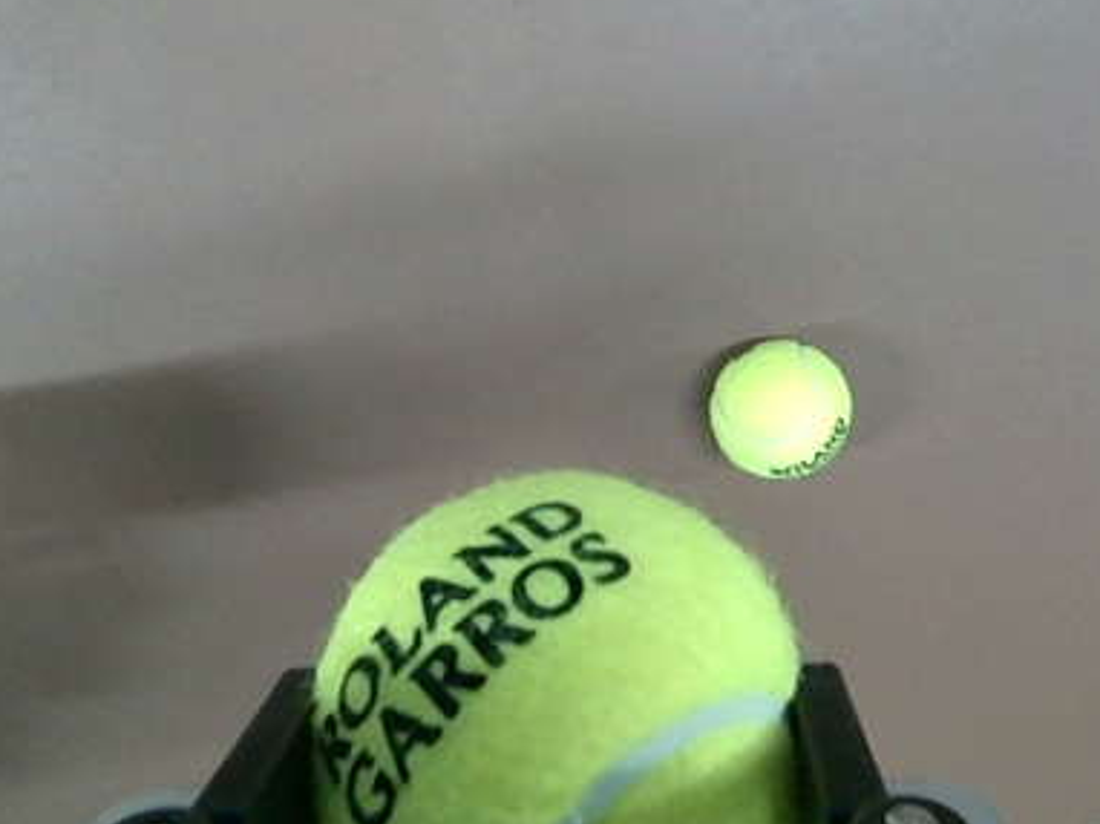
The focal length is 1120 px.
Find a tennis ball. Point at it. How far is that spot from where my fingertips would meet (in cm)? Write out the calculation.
Where the fingertips would meet: pixel (561, 710), depth ~ 16.4 cm
Tennis ball: pixel (560, 666), depth ~ 12.0 cm
Ahead = object depth - fingertip depth = 12.0 - 16.4 = -4.4 cm
Right of the fingertips ~ 0.3 cm
Down from the fingertips ~ -2.1 cm
Total distance = sqrt(ahead**2 + right**2 + down**2) = sqrt((-4.4)**2 + 0.3**2 + (-2.1)**2) = 4.9 cm
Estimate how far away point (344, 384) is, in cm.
58.8
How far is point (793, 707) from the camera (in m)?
0.143
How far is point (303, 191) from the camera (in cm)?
56.4
